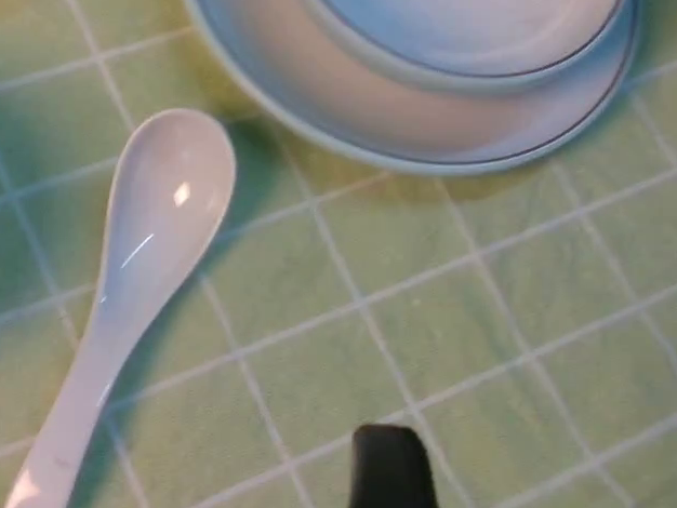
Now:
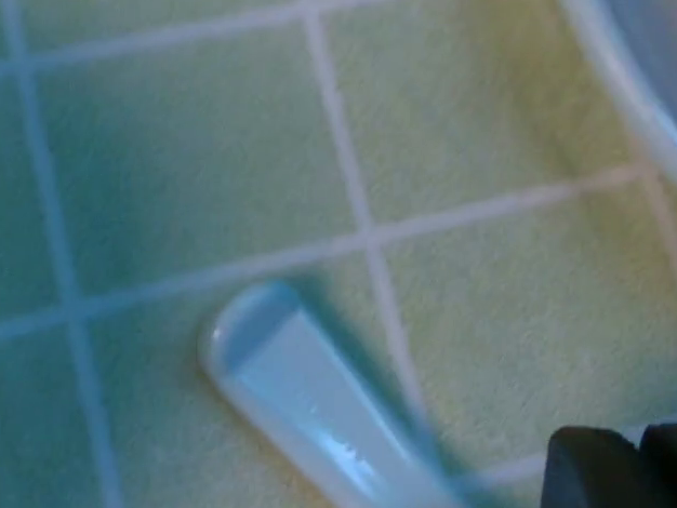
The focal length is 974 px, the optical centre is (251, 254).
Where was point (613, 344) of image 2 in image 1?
[252, 181]
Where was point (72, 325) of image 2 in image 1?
[13, 200]
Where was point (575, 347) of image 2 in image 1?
[236, 185]
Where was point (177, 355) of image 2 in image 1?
[61, 207]
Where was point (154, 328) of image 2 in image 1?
[49, 197]
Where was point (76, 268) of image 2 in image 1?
[11, 177]
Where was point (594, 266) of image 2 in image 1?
[240, 150]
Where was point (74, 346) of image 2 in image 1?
[15, 209]
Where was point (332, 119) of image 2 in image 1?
[115, 102]
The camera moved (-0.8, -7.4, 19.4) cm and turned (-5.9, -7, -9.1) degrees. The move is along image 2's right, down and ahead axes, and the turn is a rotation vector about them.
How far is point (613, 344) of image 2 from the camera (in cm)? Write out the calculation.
In image 1: (252, 181)
Lens distortion: small
Corrected for the turn = (252, 181) rotated by (5.9, 7, 9.1) degrees = (392, 89)
Parallax in y = 89 - 344 = -255 px
Pixels from centre = 89 - 254 = -165 px
Depth = (focal length * move down - pixels from centre * move ahead) / parallax = (974 * (-7.4) - (-165) * 19.4) / (-255) = (-7207.6 - (-3201)) / (-255) = -4006.6 / (-255) = 15.7 cm
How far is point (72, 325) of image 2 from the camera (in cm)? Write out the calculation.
In image 1: (13, 200)
Lens distortion: small
Corrected for the turn = (13, 200) rotated by (5.9, 7, 9.1) degrees = (153, 74)
Parallax in y = 74 - 325 = -251 px
Pixels from centre = 74 - 254 = -180 px
Depth = (focal length * move down - pixels from centre * move ahead) / parallax = (974 * (-7.4) - (-180) * 19.4) / (-251) = (-7207.6 - (-3492)) / (-251) = -3715.6 / (-251) = 14.8 cm
